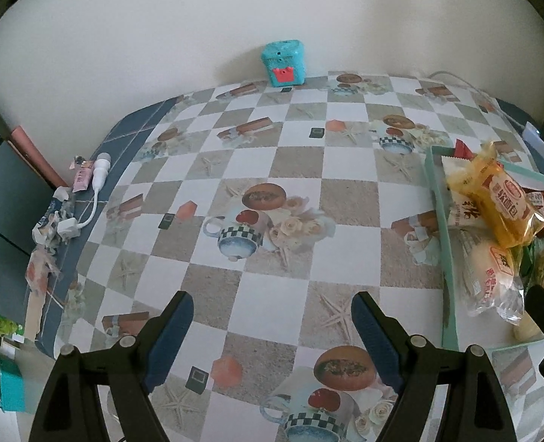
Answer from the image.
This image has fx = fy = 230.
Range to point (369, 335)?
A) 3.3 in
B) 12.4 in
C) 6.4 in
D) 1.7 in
A
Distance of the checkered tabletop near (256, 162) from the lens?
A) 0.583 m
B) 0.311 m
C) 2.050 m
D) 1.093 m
B
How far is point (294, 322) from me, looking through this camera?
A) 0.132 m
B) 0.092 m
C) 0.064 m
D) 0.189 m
D
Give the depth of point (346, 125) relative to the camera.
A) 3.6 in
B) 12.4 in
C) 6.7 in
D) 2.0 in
B
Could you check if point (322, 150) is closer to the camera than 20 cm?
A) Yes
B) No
B
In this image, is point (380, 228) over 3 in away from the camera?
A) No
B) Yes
B
